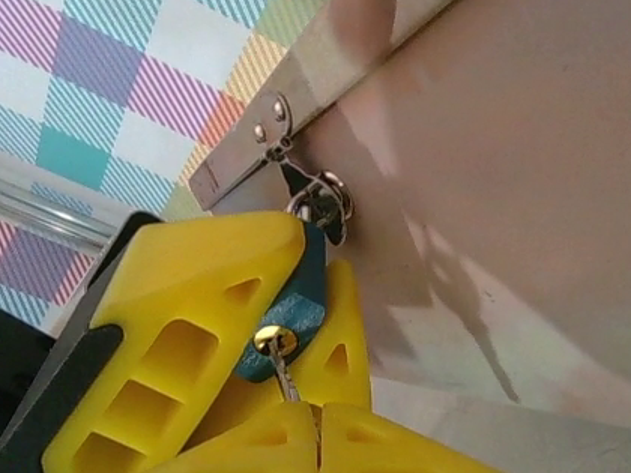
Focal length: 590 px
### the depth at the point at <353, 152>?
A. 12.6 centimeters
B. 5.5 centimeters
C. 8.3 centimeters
A

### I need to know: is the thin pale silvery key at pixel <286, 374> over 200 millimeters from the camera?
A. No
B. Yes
A

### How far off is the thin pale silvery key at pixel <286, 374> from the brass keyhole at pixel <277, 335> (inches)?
0.3 inches

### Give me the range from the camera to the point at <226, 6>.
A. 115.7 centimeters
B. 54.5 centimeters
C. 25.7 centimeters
B

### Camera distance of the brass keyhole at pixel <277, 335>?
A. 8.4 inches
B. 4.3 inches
B

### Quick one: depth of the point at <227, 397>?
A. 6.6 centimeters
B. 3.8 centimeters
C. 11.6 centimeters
C

